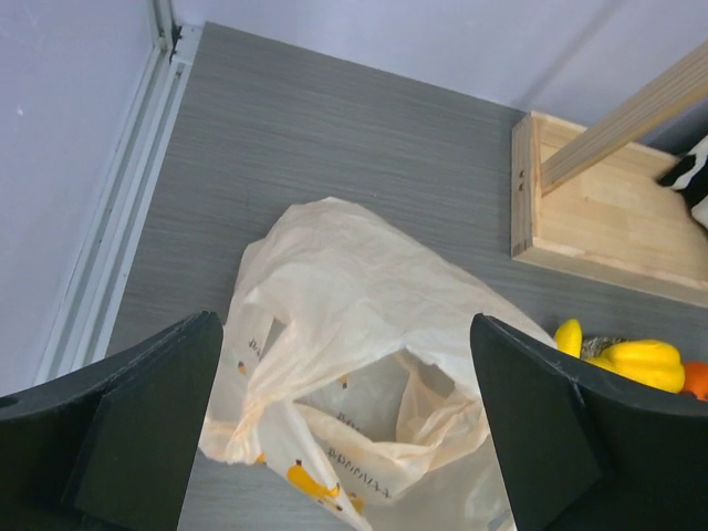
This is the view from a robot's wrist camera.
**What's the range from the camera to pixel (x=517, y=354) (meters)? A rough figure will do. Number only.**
0.11

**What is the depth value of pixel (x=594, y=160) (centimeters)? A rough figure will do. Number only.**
54

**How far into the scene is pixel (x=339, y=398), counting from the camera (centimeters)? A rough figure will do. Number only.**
50

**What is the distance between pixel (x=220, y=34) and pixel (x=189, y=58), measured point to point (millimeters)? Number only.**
61

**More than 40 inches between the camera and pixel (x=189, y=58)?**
no

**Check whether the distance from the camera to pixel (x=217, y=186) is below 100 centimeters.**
yes

